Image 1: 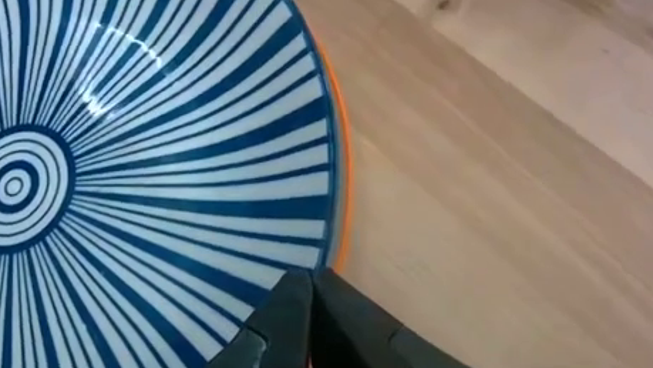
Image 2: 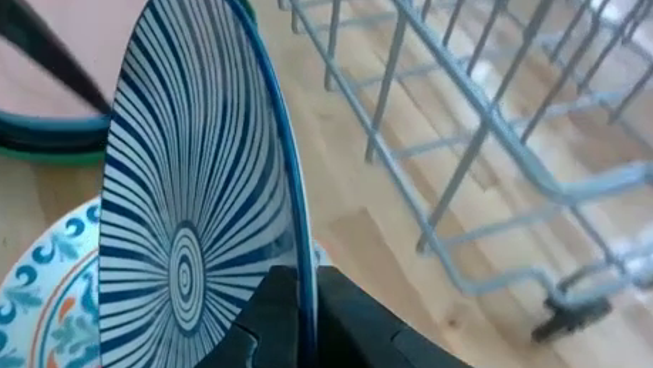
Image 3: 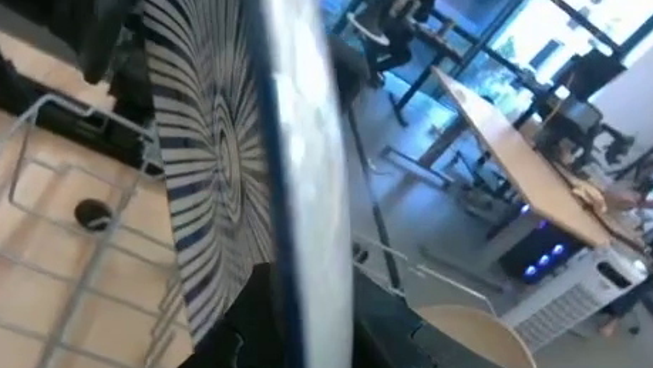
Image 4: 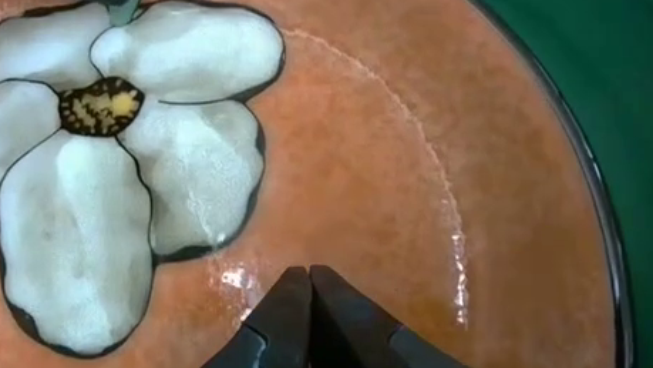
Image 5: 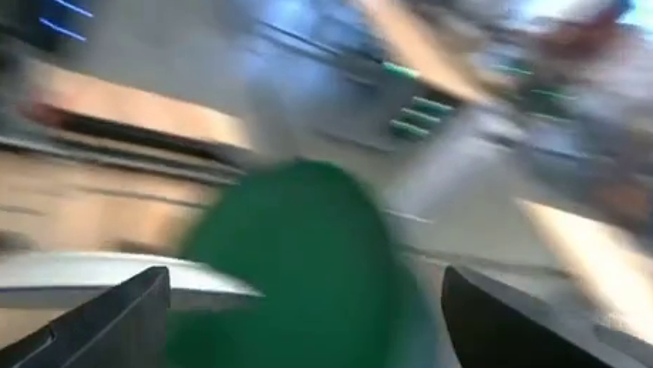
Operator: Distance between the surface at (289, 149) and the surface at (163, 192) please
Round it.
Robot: Around 78 inches, point to point.
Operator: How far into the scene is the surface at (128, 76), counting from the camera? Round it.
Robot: Approximately 87 inches.
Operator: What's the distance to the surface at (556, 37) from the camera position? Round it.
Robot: It's about 141 inches away.
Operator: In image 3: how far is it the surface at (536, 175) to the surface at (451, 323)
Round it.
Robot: Somewhere around 106 inches.
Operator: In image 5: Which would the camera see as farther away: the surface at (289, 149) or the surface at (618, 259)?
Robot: The farther one is the surface at (289, 149).
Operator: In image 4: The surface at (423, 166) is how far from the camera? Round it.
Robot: Somewhere near 5 inches.
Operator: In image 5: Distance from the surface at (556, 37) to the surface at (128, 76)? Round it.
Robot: Estimated: 119 inches.
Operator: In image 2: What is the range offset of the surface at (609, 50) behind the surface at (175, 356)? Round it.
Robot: The surface at (609, 50) is farther by 12 inches.
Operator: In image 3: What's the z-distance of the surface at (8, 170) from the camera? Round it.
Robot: 20 inches or so.
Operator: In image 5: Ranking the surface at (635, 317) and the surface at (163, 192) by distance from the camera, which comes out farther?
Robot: The surface at (635, 317) is further.
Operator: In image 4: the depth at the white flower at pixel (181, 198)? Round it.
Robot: Maybe 5 inches.
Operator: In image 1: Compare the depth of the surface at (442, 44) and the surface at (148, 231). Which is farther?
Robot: the surface at (442, 44)
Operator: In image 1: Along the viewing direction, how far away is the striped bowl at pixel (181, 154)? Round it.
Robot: Maybe 5 inches.
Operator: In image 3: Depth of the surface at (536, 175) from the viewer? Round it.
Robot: Roughly 115 inches.
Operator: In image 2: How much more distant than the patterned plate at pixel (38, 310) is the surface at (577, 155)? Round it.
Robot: The surface at (577, 155) is farther by 5 inches.
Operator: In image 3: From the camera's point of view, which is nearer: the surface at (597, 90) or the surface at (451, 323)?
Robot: That's the surface at (451, 323).
